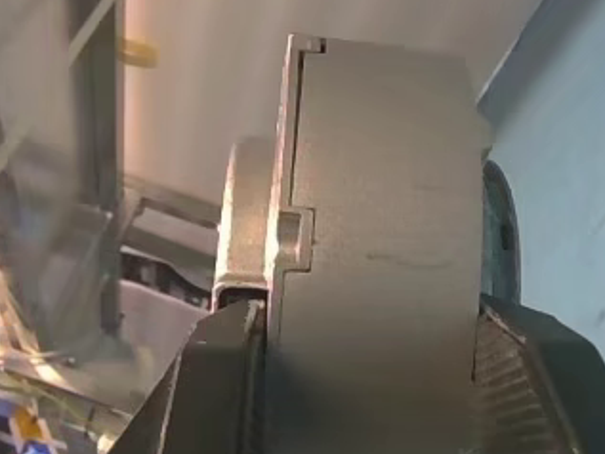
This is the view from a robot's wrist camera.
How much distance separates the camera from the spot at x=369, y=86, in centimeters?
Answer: 10.5cm
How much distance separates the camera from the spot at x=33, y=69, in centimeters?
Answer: 65.1cm
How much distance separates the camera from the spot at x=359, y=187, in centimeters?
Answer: 9.5cm
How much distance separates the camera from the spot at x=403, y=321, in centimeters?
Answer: 9.1cm
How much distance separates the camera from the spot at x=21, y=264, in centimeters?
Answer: 77.8cm
